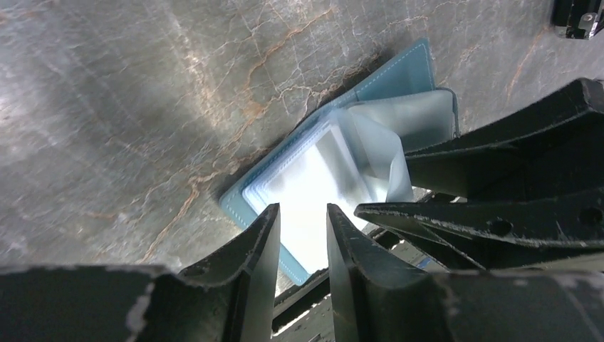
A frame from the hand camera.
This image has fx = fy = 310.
What's the z-distance of the spot at (x=557, y=141) from the camera? Reply in plain English. -> Depth: 14.9 cm.
Can you see whether the spot at (x=508, y=105) or the spot at (x=425, y=125) is farther from the camera? Reply in plain English. -> My answer is the spot at (x=508, y=105).
Of the two, the spot at (x=134, y=53) and the spot at (x=538, y=22), which is closest to the camera? Reply in plain English. -> The nearer one is the spot at (x=134, y=53).
What's the camera depth reading for the spot at (x=66, y=165)? Reply in plain English. -> It's 11.8 cm away.
What distance is the spot at (x=149, y=18) from the camera at? Reply in plain English. -> 11.6 cm, roughly.
